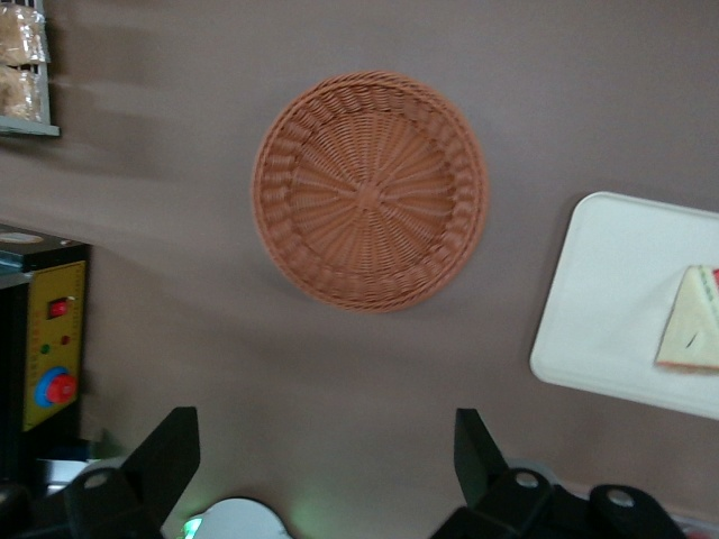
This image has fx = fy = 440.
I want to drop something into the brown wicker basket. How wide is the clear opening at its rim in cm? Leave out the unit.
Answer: 27.7
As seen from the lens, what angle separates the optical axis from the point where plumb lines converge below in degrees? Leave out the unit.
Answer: 12
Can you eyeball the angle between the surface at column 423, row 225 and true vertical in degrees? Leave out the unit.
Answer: 85
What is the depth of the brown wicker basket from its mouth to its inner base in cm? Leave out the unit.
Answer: 4.7
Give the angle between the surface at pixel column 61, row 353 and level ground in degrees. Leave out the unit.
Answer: 89
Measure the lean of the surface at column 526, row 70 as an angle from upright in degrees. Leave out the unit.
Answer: 90
